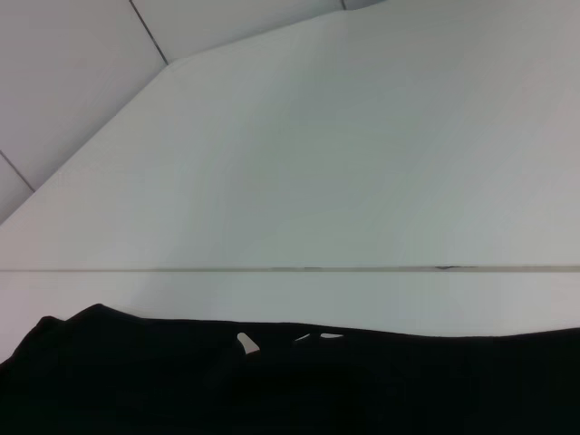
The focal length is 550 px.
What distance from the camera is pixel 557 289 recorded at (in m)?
0.334

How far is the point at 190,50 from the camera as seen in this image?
110.8 cm

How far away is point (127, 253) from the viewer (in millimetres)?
601

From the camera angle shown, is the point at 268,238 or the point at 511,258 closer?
the point at 511,258

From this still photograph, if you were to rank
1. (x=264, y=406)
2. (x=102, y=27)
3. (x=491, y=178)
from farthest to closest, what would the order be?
1. (x=102, y=27)
2. (x=491, y=178)
3. (x=264, y=406)

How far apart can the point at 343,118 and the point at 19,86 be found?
22.53 inches

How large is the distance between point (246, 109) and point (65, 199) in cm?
29.5

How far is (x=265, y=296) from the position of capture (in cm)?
44.5

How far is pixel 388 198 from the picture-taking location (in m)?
0.476

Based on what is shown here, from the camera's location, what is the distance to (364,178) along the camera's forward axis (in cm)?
51.6

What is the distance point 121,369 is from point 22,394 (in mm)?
103

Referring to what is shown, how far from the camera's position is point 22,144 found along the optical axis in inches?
35.54

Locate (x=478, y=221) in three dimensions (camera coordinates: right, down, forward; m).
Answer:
(0.136, 0.002, 0.408)

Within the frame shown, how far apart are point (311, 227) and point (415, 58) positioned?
0.303 meters

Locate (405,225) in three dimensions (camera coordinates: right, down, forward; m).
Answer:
(0.088, 0.005, 0.440)

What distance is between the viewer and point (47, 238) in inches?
28.57

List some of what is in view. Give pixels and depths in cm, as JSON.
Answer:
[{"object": "shirt", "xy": [272, 389], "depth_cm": 36.3}]

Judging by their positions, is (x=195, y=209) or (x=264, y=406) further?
(x=195, y=209)
